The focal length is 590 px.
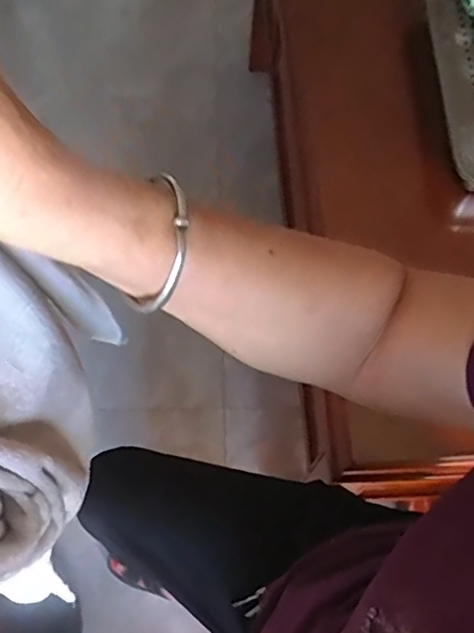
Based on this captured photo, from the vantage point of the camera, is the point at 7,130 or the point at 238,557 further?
the point at 238,557

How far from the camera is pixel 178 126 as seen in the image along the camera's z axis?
1.451 metres

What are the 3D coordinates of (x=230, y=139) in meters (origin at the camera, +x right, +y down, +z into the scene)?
(-0.015, -0.394, 1.455)

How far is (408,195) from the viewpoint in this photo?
88.1 cm

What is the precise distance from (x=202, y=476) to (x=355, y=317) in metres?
0.353

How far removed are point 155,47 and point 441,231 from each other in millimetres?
821

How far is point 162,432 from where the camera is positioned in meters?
1.109

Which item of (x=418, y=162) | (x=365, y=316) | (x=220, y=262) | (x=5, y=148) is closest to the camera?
(x=5, y=148)

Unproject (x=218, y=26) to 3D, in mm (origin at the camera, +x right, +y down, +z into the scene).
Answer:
(-41, -632, 1454)

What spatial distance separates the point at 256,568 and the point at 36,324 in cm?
34.2

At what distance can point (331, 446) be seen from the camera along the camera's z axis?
0.705m

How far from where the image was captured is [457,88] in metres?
0.881

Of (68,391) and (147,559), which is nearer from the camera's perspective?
(68,391)

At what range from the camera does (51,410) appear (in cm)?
35.0

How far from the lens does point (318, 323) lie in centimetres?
32.5

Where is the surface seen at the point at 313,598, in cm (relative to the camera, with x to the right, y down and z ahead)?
(5.9, 21.7, 42.0)

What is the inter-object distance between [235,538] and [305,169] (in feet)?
1.954

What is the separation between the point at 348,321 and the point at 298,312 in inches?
1.19

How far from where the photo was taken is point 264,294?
0.307 meters

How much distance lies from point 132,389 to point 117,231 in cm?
86.9

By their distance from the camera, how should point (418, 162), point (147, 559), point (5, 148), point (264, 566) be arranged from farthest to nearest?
1. point (418, 162)
2. point (147, 559)
3. point (264, 566)
4. point (5, 148)

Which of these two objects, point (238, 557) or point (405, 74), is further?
point (405, 74)

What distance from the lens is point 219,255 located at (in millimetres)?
287
